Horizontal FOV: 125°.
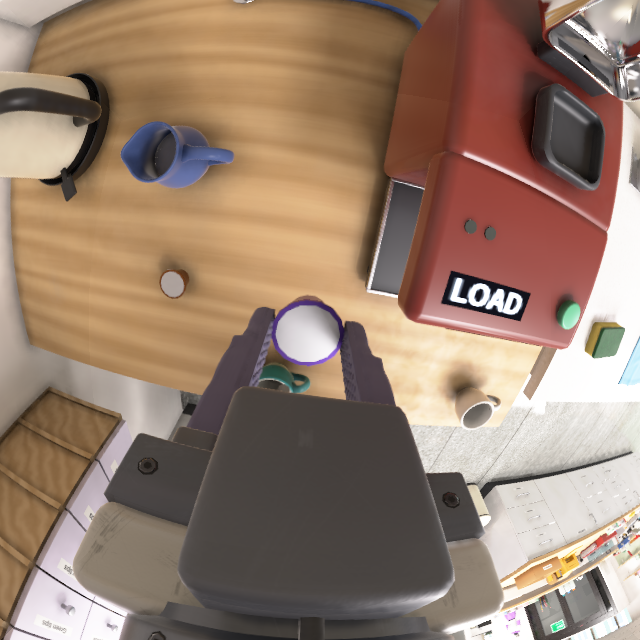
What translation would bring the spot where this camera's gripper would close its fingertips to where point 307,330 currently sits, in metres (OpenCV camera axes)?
(0.000, 0.001, -0.011)

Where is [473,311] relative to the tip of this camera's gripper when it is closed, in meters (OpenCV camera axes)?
(0.108, -0.010, 0.007)

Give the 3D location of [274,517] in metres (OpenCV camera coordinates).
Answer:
(-0.005, 0.022, 0.028)

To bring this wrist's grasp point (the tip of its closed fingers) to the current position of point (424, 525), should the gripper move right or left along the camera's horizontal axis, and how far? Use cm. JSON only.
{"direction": "right", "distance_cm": 2.0}

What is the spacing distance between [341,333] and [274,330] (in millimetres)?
36

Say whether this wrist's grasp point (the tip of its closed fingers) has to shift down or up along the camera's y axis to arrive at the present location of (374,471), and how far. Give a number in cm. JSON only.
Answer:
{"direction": "down", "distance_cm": 1.6}

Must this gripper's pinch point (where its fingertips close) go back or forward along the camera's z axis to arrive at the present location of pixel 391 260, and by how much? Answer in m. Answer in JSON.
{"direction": "forward", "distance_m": 0.173}

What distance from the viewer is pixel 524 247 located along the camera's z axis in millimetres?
157

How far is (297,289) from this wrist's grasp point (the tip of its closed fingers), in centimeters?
21.7

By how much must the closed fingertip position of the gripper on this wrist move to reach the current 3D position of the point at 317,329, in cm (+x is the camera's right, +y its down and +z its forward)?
(0.5, 0.1, -1.1)

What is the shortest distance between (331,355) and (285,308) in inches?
1.49

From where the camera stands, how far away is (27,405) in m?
0.409

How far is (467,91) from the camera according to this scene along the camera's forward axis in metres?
0.120

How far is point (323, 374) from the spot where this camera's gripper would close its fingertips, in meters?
0.276

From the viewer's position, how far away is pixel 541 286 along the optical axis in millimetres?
167

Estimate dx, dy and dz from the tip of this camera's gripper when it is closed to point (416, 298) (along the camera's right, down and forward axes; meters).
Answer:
(0.066, -0.018, 0.006)

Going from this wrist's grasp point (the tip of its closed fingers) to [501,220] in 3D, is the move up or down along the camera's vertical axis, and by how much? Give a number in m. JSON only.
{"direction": "up", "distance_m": 0.066}

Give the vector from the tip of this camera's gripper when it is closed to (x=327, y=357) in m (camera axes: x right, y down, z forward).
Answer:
(0.011, 0.017, -0.003)

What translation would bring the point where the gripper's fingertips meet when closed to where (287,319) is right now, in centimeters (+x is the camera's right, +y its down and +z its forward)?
(-1.0, -0.5, -1.4)

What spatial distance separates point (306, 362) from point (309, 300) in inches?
1.47
